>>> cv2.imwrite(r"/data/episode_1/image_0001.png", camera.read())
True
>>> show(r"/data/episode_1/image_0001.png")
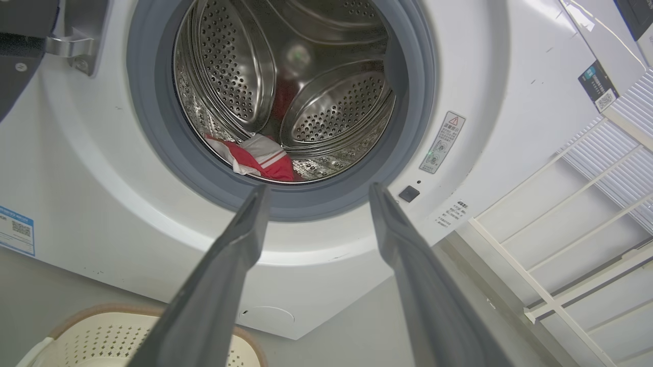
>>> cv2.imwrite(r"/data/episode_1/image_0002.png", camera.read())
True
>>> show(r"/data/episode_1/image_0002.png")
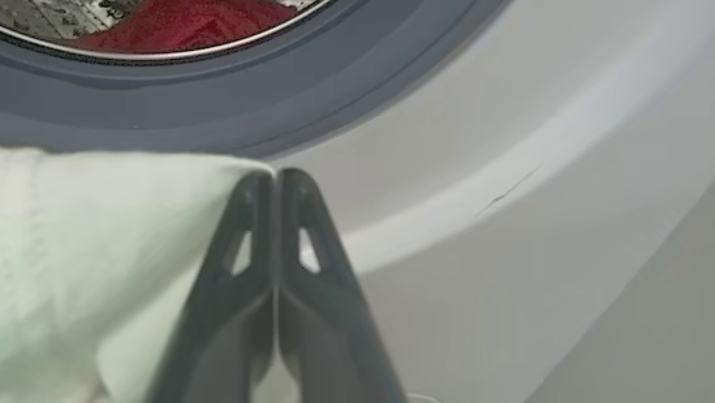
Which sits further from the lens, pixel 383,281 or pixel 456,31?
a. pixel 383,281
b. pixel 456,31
a
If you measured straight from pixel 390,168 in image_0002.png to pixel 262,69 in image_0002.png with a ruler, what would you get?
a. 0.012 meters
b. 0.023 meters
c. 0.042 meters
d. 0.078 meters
d
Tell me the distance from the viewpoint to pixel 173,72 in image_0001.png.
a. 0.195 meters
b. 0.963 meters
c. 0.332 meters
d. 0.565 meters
c
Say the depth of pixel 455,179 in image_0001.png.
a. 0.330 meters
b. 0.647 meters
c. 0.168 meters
a
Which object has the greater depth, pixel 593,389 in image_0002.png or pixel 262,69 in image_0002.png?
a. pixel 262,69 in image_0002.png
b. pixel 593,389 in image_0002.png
b
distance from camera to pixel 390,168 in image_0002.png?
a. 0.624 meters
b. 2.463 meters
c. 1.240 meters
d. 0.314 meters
d
